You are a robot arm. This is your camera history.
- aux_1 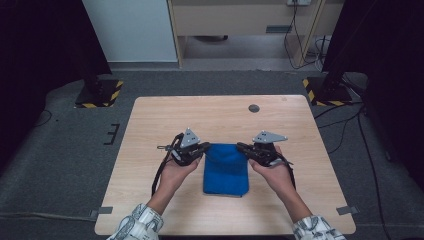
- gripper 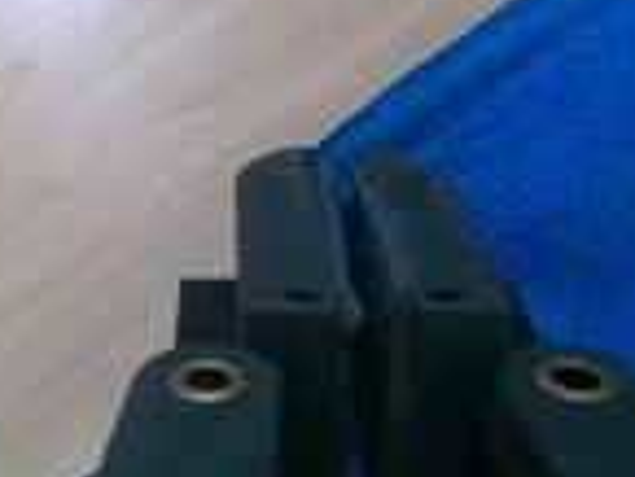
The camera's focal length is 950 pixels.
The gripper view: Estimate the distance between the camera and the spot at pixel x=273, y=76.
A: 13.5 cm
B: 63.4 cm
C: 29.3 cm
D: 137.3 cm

C

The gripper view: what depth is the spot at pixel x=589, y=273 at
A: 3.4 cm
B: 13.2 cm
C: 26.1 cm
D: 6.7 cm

B

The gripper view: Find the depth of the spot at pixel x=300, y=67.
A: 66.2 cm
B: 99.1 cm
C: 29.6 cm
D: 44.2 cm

C

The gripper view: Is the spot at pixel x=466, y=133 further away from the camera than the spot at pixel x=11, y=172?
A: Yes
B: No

B

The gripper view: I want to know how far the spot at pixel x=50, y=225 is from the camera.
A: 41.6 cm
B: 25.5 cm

B

